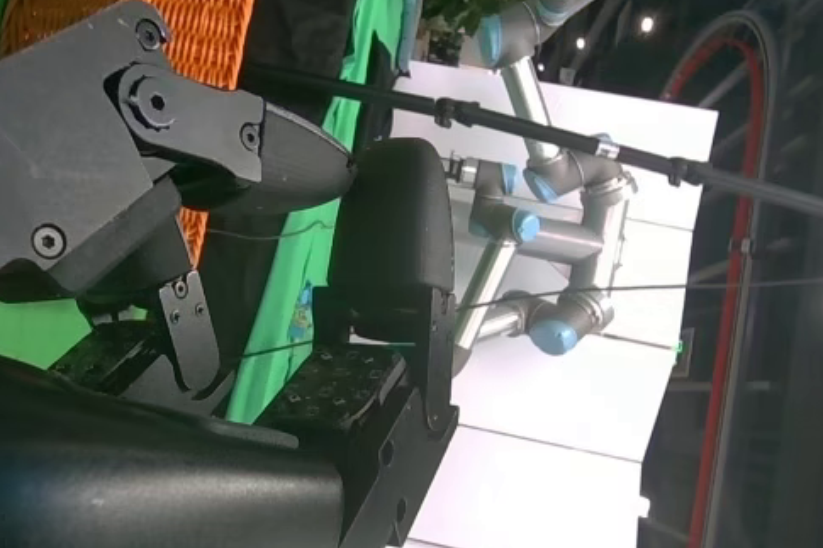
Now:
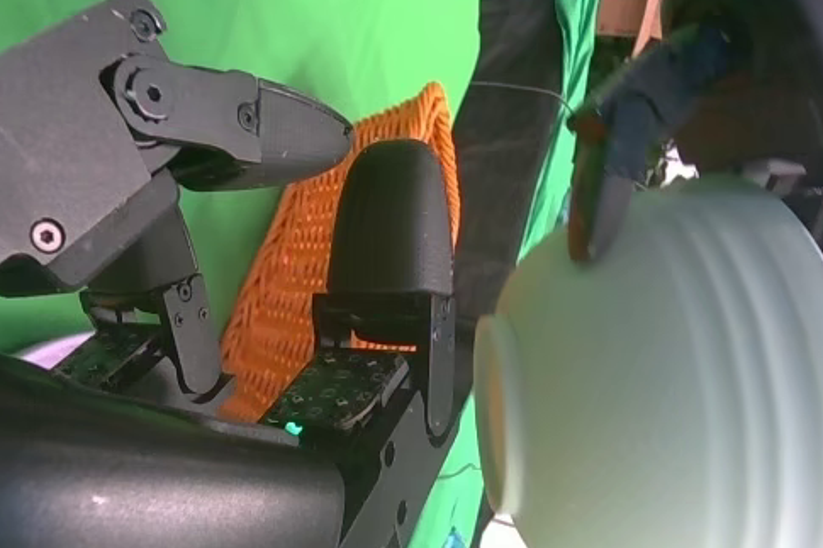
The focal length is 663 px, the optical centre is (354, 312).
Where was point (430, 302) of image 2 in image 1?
moved
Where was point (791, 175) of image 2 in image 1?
out of view
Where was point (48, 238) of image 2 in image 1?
on the gripper
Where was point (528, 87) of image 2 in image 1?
out of view
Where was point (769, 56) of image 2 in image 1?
out of view
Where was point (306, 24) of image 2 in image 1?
out of view
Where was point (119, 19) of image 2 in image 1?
on the gripper
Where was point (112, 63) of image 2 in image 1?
on the gripper
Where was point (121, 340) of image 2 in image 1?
on the gripper
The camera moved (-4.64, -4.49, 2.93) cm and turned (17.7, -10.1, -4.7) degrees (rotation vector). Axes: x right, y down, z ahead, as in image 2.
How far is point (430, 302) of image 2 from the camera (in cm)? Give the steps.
Same point in image 1: it moved, so can't triangulate
Depth ≈ 12.9 cm
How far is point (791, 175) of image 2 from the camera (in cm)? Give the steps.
Same point in image 1: out of view, so can't triangulate
Depth ≈ 22.8 cm
